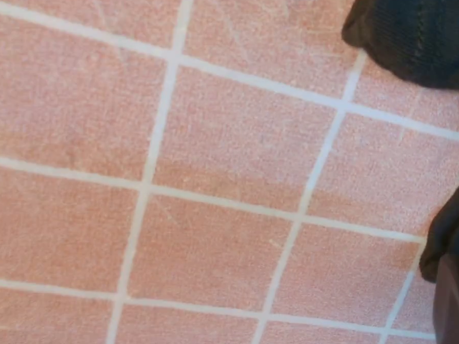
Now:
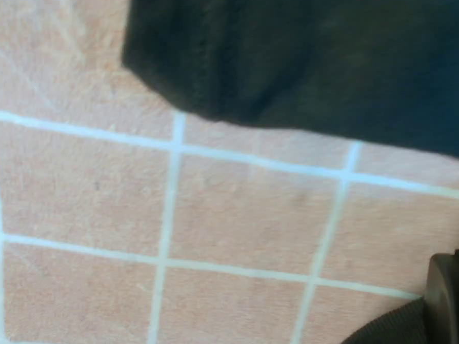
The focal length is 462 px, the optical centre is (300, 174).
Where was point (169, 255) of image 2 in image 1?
[307, 212]
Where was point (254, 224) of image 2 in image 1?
[390, 184]
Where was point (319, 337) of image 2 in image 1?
[417, 297]
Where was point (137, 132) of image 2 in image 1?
[314, 88]
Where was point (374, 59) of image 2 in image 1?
out of view
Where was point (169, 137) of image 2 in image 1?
[340, 96]
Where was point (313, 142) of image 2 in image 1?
out of view
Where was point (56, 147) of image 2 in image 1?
[235, 98]
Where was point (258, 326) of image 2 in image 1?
[367, 285]
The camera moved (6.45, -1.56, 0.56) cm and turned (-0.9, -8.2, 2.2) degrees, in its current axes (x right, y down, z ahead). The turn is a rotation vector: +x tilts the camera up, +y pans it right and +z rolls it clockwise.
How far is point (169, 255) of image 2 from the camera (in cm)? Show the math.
Same point in image 1: (307, 212)
Lens distortion: small
Without the rotation = (307, 212) rotated by (0.9, 8.2, -2.2) degrees = (375, 204)
Disparity in x = 375 − 169 = 206 px
Pixels from centre = 375 − 300 = 75 px
Depth = (focal length × move right − pixels from centre × move ahead) / disparity = (462 × 6.45 − 75 × 0.56) / 206 = (2979.9 − 42) / 206 = 2937.9 / 206 = 14.3 cm
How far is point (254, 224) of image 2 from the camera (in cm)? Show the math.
Same point in image 1: (390, 184)
Lens distortion: small
Without the rotation = (390, 184) rotated by (0.9, 8.2, -2.2) degrees = (461, 172)
Disparity in x = 461 − 254 = 207 px
Pixels from centre = 461 − 300 = 161 px
Depth = (focal length × move right − pixels from centre × move ahead) / disparity = (462 × 6.45 − 161 × 0.56) / 207 = (2979.9 − 90.16) / 207 = 2889.74 / 207 = 14.0 cm
